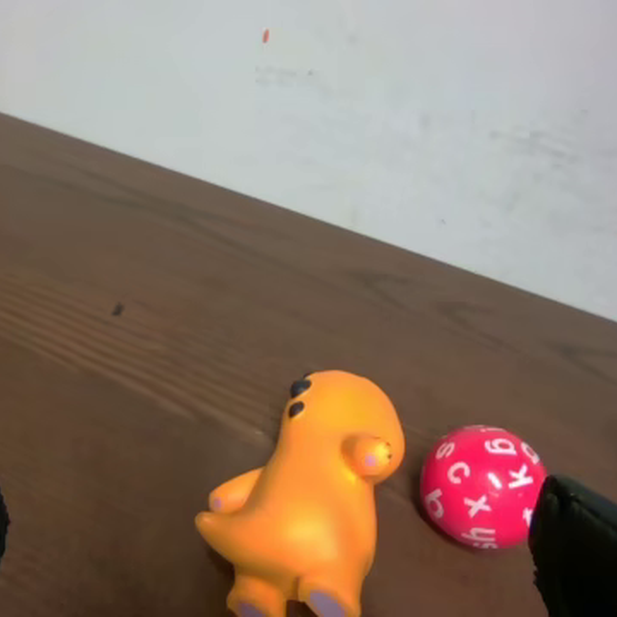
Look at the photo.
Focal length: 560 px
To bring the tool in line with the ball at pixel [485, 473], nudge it right.
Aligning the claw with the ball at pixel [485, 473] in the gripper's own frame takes 11.5 centimeters to the right and 12.7 centimeters down.
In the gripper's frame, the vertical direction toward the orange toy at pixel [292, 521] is down.
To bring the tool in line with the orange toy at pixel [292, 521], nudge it right.
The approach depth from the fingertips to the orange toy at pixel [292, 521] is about 9.1 centimeters.
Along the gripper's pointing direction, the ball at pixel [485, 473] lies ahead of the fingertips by 14.6 centimeters.
